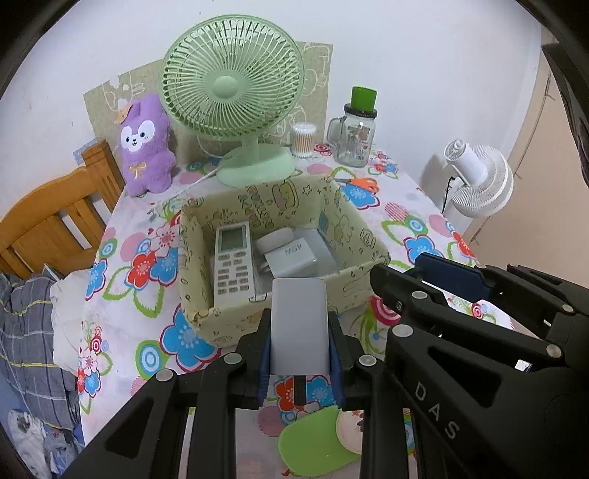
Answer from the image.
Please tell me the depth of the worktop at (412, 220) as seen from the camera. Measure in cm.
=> 38.3
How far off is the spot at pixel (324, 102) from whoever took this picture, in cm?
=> 47.0
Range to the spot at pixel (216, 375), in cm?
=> 6.7
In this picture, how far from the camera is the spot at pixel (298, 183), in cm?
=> 28.0
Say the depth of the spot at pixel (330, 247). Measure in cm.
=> 31.9
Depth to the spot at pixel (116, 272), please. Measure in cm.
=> 29.2
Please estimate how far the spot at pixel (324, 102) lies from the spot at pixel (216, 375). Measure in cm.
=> 59.7
